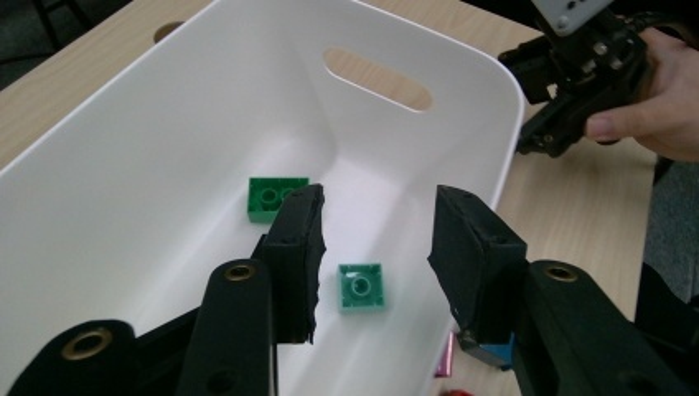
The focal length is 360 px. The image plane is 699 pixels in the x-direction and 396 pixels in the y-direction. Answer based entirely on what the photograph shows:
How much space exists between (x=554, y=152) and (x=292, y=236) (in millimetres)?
243

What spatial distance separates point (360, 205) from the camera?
1.011 feet

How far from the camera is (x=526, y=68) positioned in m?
0.287

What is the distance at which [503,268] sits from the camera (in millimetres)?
74

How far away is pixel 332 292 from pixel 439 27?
1.144 ft

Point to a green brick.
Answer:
(277,198)

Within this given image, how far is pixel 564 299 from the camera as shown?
0.202ft

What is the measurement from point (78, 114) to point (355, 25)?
156 mm

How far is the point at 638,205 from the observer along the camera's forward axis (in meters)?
0.335

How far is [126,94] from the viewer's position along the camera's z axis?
0.591ft

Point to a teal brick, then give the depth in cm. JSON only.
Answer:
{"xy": [361, 287], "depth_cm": 25.7}

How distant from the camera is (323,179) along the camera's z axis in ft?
1.045

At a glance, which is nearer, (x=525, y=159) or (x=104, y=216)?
(x=104, y=216)

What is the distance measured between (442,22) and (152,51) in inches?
14.46

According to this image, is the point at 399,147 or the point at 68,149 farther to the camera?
the point at 399,147

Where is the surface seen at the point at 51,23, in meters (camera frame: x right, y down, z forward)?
(-1.026, -0.601, 1.227)

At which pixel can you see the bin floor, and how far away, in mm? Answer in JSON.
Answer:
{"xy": [165, 190], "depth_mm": 238}

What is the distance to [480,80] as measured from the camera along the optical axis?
20.6cm

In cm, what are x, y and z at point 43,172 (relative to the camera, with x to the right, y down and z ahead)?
(-13.6, -1.2, 15.8)

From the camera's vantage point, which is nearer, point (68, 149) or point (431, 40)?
point (68, 149)
